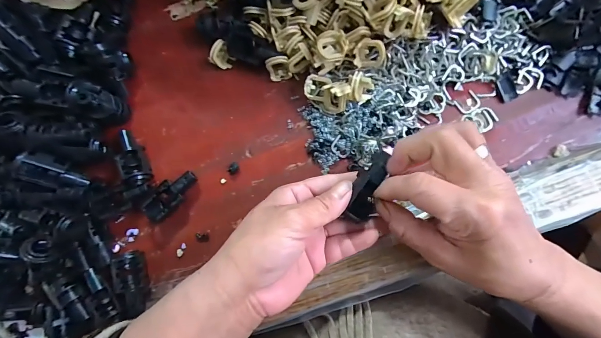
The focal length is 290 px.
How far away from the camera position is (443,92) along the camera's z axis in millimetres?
260

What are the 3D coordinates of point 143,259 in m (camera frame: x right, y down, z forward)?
(-0.148, 0.086, 0.277)

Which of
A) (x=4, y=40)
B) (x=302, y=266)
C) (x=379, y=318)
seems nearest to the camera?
(x=302, y=266)

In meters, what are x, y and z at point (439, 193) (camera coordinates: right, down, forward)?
(0.077, 0.013, 0.164)

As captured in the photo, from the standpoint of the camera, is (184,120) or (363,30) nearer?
(363,30)

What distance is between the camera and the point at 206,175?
0.283 metres

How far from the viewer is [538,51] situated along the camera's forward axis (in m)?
0.249

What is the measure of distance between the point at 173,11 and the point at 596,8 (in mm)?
376

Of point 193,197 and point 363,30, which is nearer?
point 363,30

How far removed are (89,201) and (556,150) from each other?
0.409 metres

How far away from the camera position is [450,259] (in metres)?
0.176

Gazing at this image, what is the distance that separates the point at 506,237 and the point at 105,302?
32.0cm

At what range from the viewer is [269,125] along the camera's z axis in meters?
0.280

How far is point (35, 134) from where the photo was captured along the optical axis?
25.3 cm

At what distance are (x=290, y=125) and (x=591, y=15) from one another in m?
0.258

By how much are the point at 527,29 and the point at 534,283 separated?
0.679ft

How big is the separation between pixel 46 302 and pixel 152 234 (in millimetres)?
105

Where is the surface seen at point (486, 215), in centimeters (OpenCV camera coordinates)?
(9.6, 2.4, 15.2)

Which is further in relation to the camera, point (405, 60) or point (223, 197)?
point (223, 197)

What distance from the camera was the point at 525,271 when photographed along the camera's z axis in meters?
0.163

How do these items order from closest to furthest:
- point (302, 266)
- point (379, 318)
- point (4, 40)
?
point (302, 266), point (379, 318), point (4, 40)

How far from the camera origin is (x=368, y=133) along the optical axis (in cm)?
25.5

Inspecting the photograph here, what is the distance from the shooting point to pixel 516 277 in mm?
163
